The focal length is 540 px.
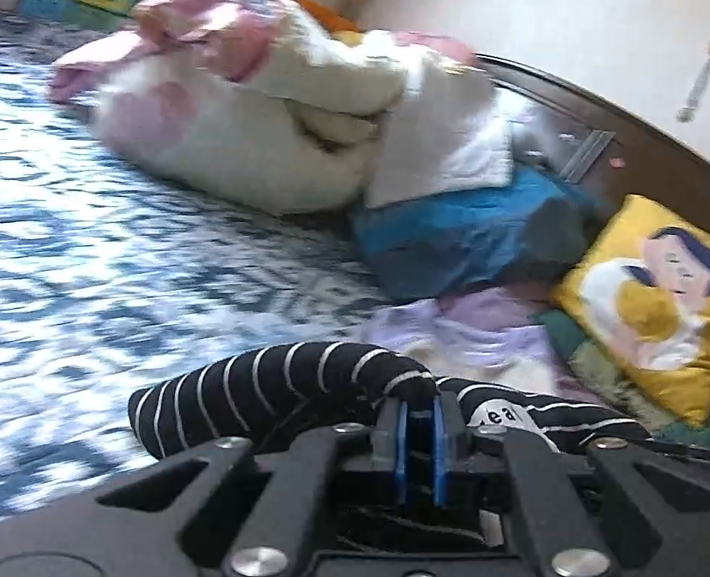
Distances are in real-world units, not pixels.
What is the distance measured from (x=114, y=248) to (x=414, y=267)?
55.2 centimetres

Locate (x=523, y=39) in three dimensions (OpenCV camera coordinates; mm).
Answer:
(484, -743, 1438)

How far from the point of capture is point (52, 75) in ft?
3.430

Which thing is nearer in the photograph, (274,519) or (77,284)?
(274,519)

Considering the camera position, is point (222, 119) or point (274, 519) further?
point (222, 119)

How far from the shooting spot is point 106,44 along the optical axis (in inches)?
40.02

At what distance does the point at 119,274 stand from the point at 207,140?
0.378 meters

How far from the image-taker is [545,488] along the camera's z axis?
0.250ft

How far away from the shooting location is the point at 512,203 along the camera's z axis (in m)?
0.998

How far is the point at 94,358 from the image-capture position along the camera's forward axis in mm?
499

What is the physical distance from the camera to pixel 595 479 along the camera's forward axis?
84 millimetres

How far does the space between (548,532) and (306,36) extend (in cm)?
96.0

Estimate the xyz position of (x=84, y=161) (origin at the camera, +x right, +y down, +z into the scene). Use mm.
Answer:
(-494, -223, 875)

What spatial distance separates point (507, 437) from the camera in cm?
10.2

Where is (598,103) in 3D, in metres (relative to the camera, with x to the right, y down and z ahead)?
(0.603, -0.470, 1.209)

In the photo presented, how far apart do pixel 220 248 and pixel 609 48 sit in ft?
3.714

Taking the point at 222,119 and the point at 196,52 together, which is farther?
the point at 222,119

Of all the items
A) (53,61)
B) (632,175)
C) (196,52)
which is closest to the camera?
(196,52)

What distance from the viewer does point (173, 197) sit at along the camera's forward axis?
36.65 inches

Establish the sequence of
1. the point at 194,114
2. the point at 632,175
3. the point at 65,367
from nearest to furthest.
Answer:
the point at 65,367 < the point at 194,114 < the point at 632,175

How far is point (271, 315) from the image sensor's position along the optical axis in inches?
29.38

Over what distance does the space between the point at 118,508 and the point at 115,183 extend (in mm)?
908

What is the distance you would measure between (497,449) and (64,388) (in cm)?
45.7
